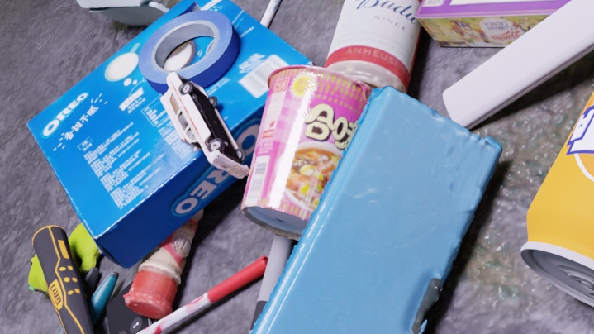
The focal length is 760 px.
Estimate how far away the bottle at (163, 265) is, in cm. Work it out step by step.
Edges: (198, 212), (165, 316)
Real span: about 9.6 cm
Apparent span = sqrt((198 - 165)^2 + (316 - 212)^2) = 109 px
Distance = focal length * real span / apparent span = 760 * 9.6 / 109 = 66.9 cm
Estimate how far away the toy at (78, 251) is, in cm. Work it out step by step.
Edges: (29, 287), (94, 240)
Real span: about 8.4 cm
Apparent span = sqrt((94 - 29)^2 + (287 - 240)^2) = 80 px
Distance = focal length * real span / apparent span = 760 * 8.4 / 80 = 79.8 cm
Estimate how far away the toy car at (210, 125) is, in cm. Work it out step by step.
Edges: (174, 72), (230, 175)
Real span: about 9.5 cm
Apparent span = sqrt((230 - 174)^2 + (175 - 72)^2) = 117 px
Distance = focal length * real span / apparent span = 760 * 9.5 / 117 = 61.7 cm
